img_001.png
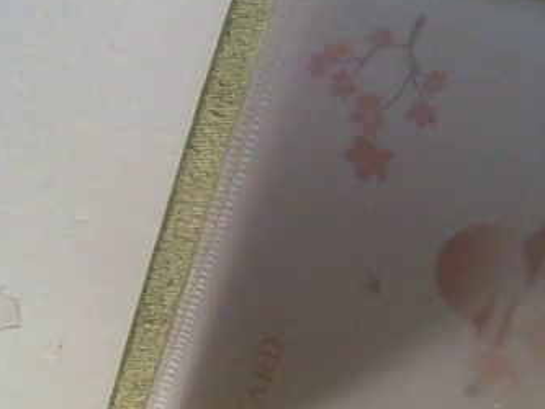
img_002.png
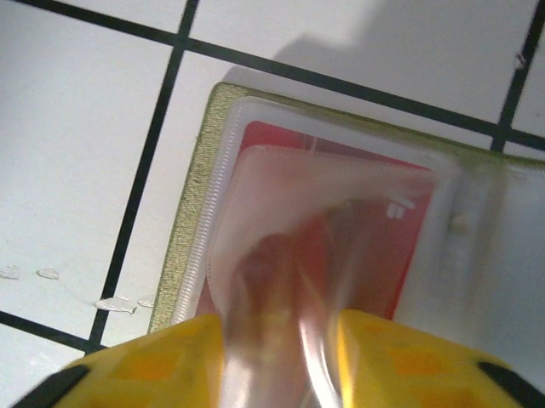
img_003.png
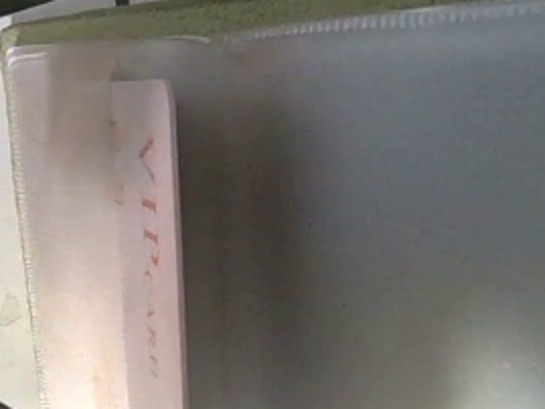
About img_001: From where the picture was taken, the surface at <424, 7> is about 8.5 cm away.
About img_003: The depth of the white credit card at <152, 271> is 11.1 cm.
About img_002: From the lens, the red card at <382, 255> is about 9.8 cm away.
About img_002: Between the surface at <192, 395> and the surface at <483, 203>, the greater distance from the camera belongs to the surface at <483, 203>.
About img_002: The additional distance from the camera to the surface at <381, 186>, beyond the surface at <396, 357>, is 2.8 cm.
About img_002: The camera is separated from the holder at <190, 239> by 10.3 cm.
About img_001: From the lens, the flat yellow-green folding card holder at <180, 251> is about 10.0 cm away.
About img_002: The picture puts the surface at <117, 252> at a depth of 10.5 cm.
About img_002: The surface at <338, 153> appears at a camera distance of 9.9 cm.
